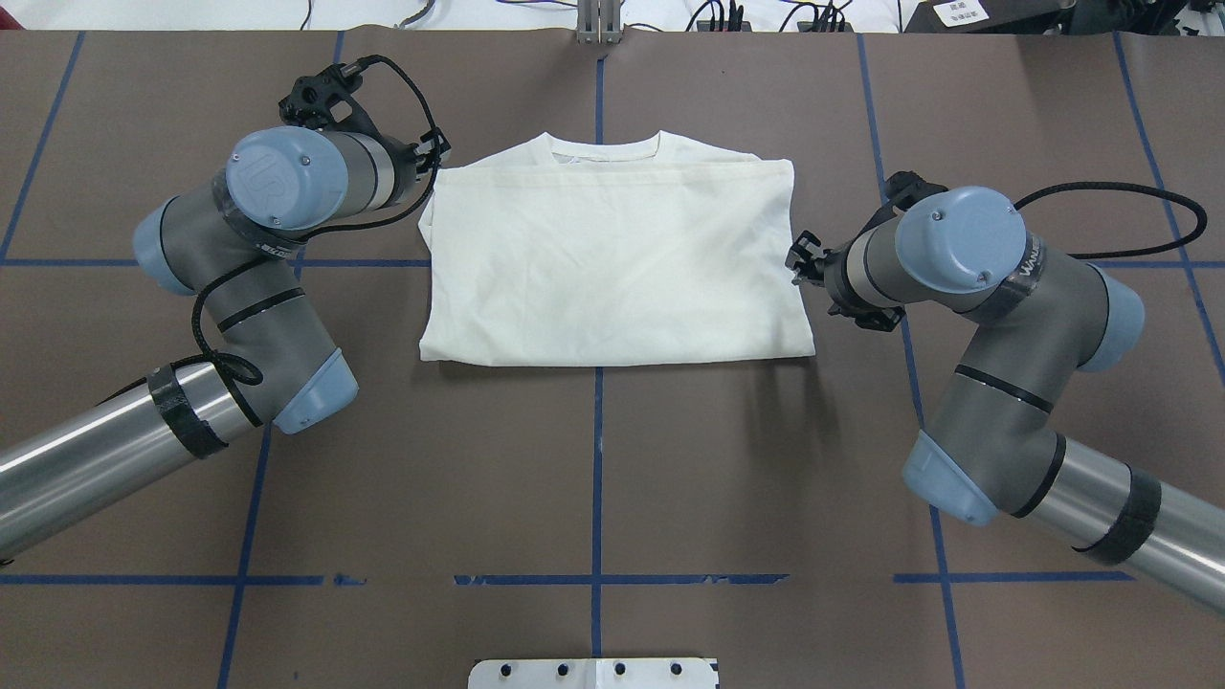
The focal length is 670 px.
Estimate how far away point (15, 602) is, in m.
0.735
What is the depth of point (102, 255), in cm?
89.5
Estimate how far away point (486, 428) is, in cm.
82.1
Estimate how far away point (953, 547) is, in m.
0.777
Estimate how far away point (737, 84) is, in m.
1.017
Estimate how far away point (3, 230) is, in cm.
89.9
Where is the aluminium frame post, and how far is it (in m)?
(598, 21), 0.993 m
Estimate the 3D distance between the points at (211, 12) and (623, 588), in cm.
121.6
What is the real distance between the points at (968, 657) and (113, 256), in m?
1.166
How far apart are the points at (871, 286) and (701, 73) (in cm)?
57.7
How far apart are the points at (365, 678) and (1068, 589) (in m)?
0.789
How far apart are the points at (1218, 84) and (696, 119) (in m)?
0.806
